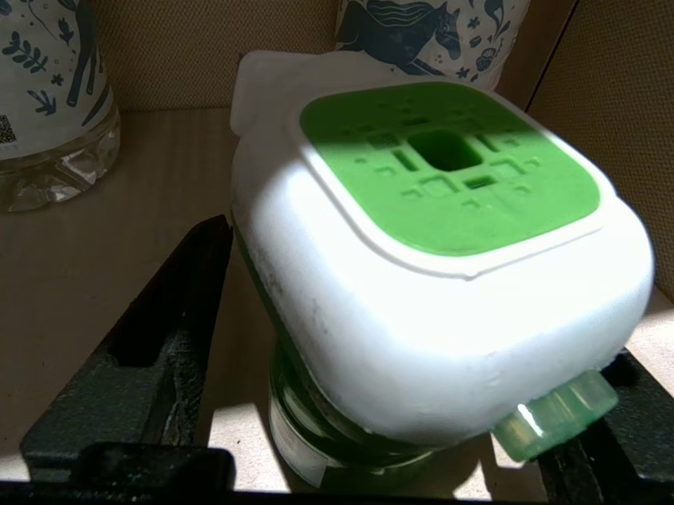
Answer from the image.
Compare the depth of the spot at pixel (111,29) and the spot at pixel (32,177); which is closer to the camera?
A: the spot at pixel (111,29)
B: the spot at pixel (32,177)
B
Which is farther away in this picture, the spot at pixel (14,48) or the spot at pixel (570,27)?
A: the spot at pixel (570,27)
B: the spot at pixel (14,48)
A
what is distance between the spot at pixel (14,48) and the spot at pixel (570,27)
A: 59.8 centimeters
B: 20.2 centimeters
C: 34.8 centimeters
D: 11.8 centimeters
B
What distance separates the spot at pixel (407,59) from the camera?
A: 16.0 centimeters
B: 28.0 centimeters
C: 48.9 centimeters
A
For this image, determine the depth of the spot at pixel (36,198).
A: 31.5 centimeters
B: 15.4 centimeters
B
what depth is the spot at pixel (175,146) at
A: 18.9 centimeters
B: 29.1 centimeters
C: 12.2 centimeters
A
